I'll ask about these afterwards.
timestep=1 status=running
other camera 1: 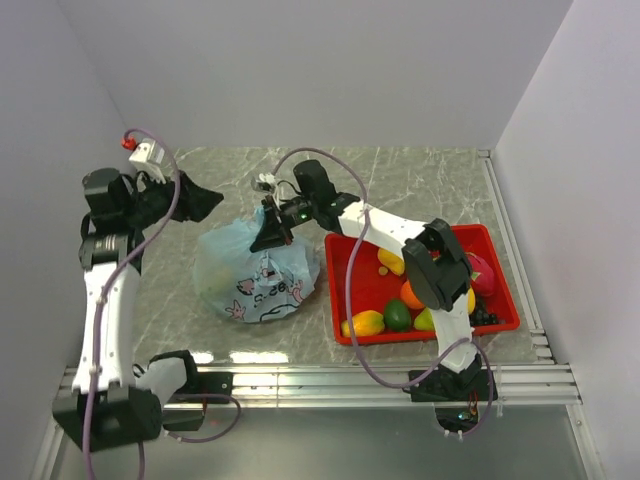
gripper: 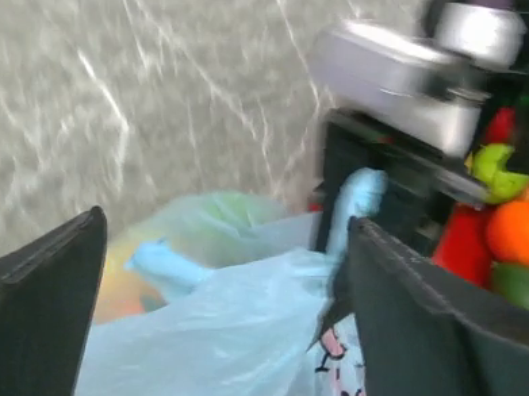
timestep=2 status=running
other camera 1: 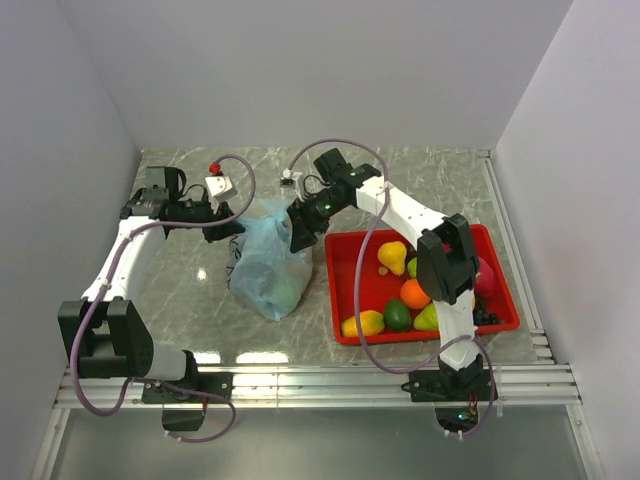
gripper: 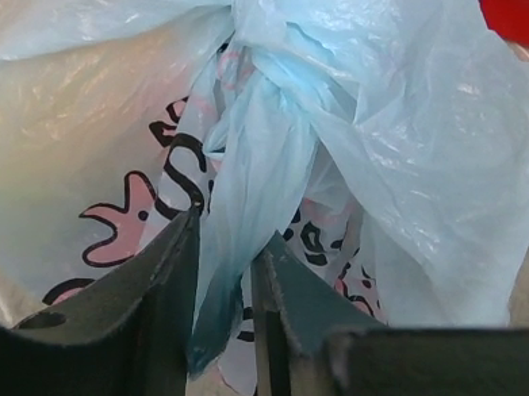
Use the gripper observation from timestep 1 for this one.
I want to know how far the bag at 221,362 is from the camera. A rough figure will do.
I'd say 26 cm.
